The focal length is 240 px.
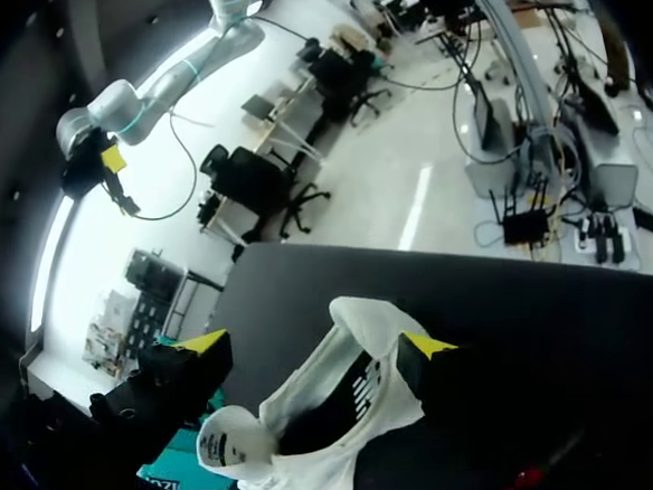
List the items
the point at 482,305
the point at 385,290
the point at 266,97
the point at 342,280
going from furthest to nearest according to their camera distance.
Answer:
1. the point at 266,97
2. the point at 342,280
3. the point at 385,290
4. the point at 482,305

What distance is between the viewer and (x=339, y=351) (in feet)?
0.587

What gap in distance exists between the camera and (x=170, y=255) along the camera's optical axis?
237.1 centimetres

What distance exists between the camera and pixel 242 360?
41.8cm

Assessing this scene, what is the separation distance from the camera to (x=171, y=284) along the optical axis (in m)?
2.100

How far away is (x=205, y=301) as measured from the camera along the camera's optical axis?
8.820 feet

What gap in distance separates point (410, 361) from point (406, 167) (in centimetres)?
168.0

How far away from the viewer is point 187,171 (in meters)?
2.425

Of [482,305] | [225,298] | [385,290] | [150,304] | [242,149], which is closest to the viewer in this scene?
[482,305]

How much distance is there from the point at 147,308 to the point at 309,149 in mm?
2680

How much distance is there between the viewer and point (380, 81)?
280.1cm

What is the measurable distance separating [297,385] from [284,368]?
16.8 cm

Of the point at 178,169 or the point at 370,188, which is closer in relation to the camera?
the point at 370,188

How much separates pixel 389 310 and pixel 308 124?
3.650 meters

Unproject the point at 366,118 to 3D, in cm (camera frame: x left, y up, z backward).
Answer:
(-48.3, 149.9, -248.6)

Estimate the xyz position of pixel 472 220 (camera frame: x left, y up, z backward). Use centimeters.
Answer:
(-70.7, 11.5, -98.4)

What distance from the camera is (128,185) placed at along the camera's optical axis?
200.0cm

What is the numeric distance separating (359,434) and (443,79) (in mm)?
2608

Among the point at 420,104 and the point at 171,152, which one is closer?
the point at 420,104

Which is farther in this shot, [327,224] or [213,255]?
[213,255]

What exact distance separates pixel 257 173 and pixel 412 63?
2.670 meters

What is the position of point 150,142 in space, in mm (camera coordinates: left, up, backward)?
(2145, 1265, -2100)

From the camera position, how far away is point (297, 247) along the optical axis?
480 mm
